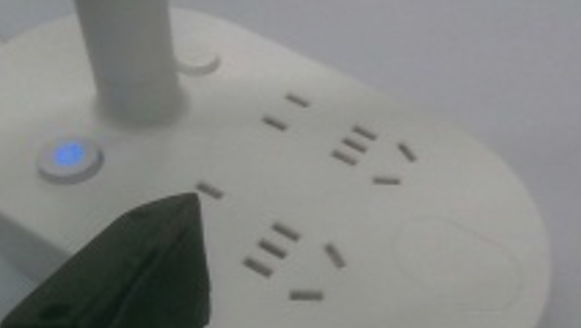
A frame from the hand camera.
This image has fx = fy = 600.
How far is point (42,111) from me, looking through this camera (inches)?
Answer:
Looks like 7.2 inches.
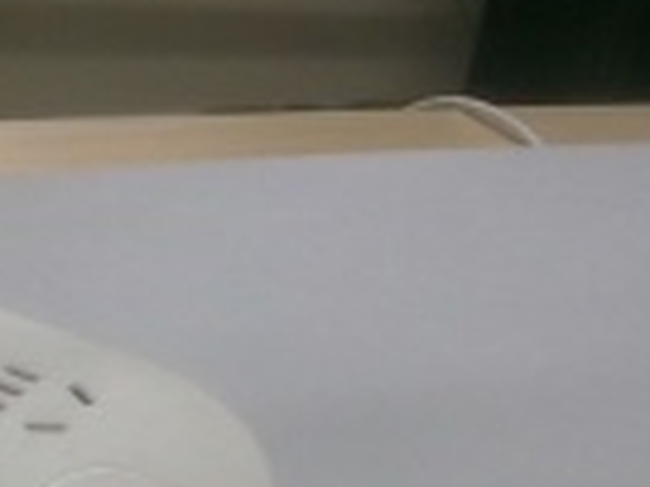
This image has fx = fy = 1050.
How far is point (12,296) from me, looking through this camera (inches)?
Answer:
Looks like 12.3 inches.
